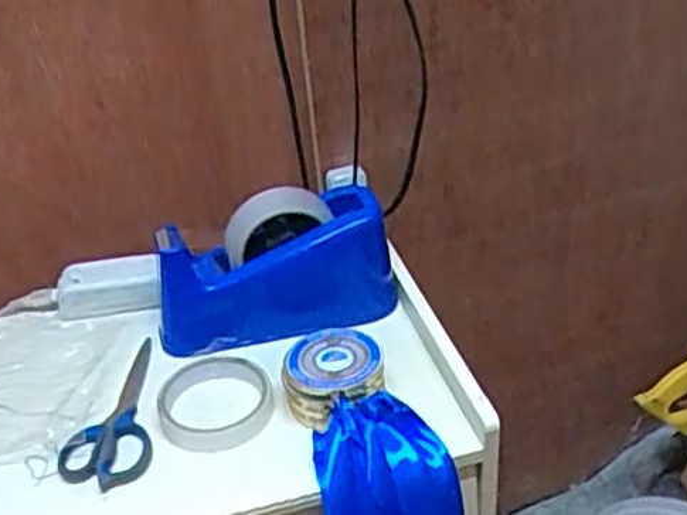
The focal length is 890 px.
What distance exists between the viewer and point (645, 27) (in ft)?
3.715

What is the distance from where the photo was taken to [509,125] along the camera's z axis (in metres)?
1.131

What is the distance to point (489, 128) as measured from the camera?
44.13 inches

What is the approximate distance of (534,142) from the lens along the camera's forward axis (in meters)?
1.154

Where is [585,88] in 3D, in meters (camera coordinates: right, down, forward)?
(0.311, -0.217, 1.146)

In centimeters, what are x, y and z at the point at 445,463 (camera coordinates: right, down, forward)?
(7.7, 15.6, 67.4)

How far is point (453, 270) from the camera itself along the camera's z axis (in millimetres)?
1211

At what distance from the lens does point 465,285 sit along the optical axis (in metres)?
1.233

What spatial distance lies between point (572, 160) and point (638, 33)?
0.586 feet

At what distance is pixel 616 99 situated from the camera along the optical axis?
116.8 cm

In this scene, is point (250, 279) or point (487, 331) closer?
point (250, 279)

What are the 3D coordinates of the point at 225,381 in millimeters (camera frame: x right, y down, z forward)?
(-99, 105, 747)

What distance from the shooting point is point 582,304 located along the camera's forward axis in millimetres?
1302

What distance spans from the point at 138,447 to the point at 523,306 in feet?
2.394

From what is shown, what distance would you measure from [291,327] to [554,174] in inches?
20.33

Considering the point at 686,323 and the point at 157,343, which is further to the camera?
the point at 686,323

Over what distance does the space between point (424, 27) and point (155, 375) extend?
51.2 centimetres

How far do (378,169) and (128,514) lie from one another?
54.7cm

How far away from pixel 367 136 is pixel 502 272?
0.318 metres

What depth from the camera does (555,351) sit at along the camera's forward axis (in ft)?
4.376

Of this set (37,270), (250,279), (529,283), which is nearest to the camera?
(250,279)

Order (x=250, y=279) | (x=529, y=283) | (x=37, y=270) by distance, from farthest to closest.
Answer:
(x=529, y=283), (x=37, y=270), (x=250, y=279)

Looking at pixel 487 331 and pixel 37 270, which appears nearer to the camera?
pixel 37 270
